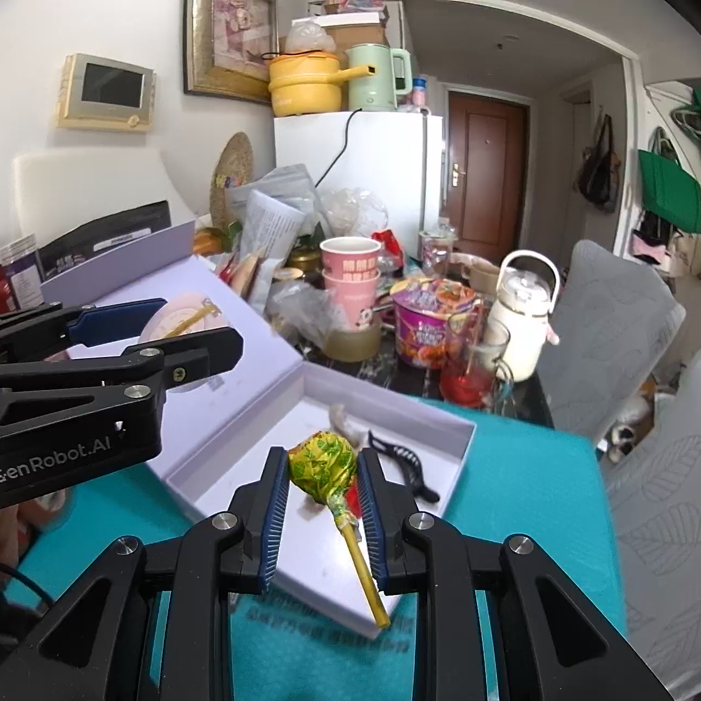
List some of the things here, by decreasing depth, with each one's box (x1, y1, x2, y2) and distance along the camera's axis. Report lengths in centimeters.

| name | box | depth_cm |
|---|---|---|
| white refrigerator | [274, 111, 444, 255] | 79.2 |
| clear glass mug | [420, 232, 455, 278] | 70.9 |
| pink paper cup | [323, 270, 380, 332] | 47.0 |
| pink paper cup | [320, 236, 382, 280] | 43.1 |
| white insulated kettle | [490, 250, 560, 382] | 39.0 |
| clear glass mug | [440, 298, 513, 413] | 38.7 |
| black hair clip | [368, 431, 440, 504] | 32.1 |
| lavender box | [95, 257, 475, 638] | 31.5 |

